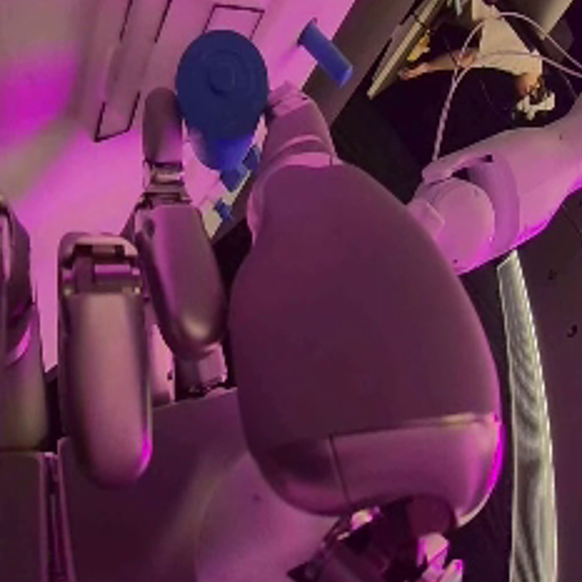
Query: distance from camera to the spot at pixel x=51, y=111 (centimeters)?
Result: 9.1 centimeters
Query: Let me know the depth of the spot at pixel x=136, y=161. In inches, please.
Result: 6.4 inches
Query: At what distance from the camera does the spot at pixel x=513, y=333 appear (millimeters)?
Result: 2537 millimeters
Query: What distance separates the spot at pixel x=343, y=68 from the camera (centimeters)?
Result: 20.8 centimeters
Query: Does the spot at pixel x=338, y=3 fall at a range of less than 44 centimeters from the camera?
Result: Yes
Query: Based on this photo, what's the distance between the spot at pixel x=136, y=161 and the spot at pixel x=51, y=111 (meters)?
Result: 0.073 meters
